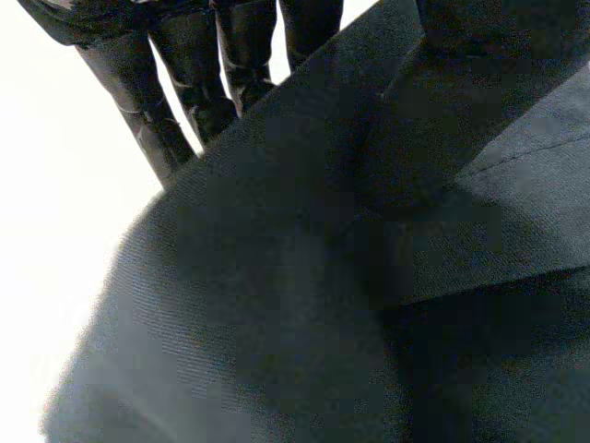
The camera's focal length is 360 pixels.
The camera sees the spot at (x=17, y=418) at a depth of 19.2 inches.
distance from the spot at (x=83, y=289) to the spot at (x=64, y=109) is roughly 10.5 inches
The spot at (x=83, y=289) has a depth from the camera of 20.9 inches.
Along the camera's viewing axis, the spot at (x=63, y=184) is 20.5 inches out.
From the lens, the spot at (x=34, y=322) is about 19.7 inches away.
